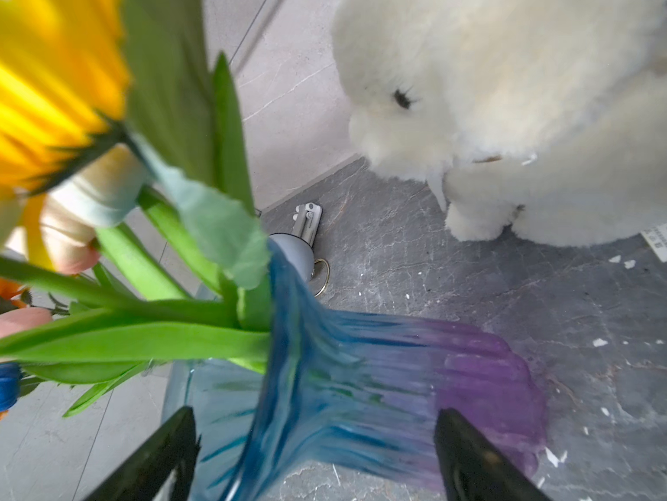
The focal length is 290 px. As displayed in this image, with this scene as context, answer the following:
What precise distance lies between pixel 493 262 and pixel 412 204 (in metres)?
0.121

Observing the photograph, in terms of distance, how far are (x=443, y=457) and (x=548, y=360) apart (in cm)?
16.6

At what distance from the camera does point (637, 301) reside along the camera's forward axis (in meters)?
0.190

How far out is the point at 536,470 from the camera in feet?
0.633

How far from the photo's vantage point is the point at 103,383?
0.852 feet

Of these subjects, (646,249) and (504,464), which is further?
(646,249)

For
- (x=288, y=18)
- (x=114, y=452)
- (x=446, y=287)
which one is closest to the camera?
(x=446, y=287)

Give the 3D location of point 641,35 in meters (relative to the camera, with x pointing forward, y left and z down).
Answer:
(0.090, -0.090, -0.058)

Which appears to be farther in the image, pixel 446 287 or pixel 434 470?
pixel 446 287

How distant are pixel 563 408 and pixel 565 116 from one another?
0.184 metres

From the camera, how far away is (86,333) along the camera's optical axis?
7.3 cm

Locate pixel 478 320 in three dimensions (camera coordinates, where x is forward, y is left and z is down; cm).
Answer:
(25.6, -12.4, 5.7)

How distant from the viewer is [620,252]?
0.204 metres

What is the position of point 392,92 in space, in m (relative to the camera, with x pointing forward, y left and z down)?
(0.139, -0.027, -0.069)

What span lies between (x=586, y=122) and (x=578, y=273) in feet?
0.499

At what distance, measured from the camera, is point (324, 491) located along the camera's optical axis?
314 millimetres

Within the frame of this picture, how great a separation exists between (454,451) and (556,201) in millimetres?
160

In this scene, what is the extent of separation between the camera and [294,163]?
566mm

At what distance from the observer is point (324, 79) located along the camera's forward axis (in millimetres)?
398

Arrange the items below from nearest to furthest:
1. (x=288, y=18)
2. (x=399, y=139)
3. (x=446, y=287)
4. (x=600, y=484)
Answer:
(x=399, y=139), (x=600, y=484), (x=446, y=287), (x=288, y=18)

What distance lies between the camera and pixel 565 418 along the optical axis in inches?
7.70

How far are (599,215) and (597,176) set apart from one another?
1.58 inches

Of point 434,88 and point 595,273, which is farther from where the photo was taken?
point 595,273
